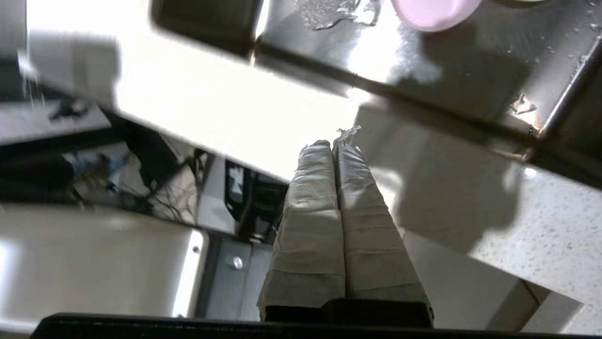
Question: From the camera's point of view, which is nearer: the spot at pixel [393, 14] or the spot at pixel [544, 295]? Return JSON.
Answer: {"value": "spot at pixel [544, 295]"}

Question: How far does the spot at pixel [172, 35] lie from the point of view of this shot, in mm? Return JSON.
Answer: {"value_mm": 318}

Question: what depth is the spot at pixel [558, 323] at
Answer in mm. Return JSON.
Answer: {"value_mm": 286}

Question: Is the camera more than 300mm away from the spot at pixel [430, 34]? Return JSON.
Answer: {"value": true}

